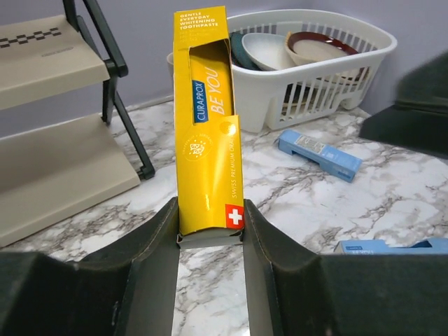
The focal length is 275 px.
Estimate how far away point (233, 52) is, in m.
0.630
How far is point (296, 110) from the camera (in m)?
0.604
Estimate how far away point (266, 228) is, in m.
0.099
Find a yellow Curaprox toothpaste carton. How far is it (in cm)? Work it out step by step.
Position in the image: (207, 139)
Opposite edges: (174, 128), (239, 126)
Apparent size = sqrt((239 - 174)^2 + (128 - 126)^2) = 65 px
Actual size ≈ 3.5 cm
Distance = focal length * actual size / apparent size = 275 * 3.5 / 65 = 14.8 cm
